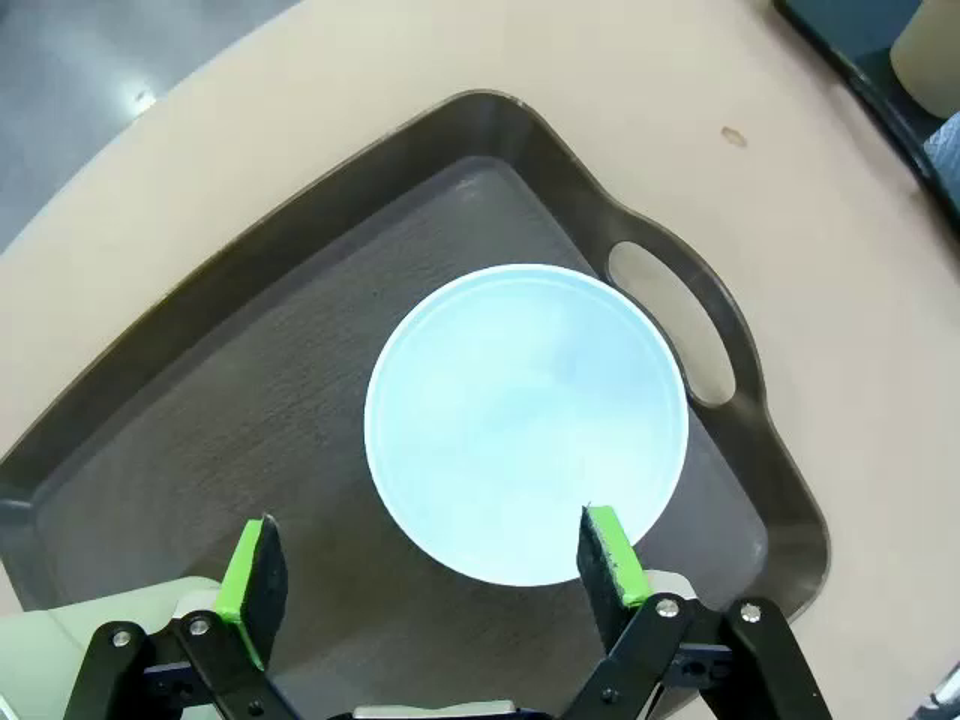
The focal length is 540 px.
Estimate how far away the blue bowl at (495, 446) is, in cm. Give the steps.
Real span ≈ 11.3 cm
Edges: (384, 503), (665, 342)
Span in the image = √((665 - 384)² + (503 - 342)²) = 324 px
Depth = focal length × real span / span in the image = 540 × 11.3 / 324 = 18.8 cm
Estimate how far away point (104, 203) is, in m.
0.273
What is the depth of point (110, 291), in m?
0.265
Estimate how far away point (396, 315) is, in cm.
24.7
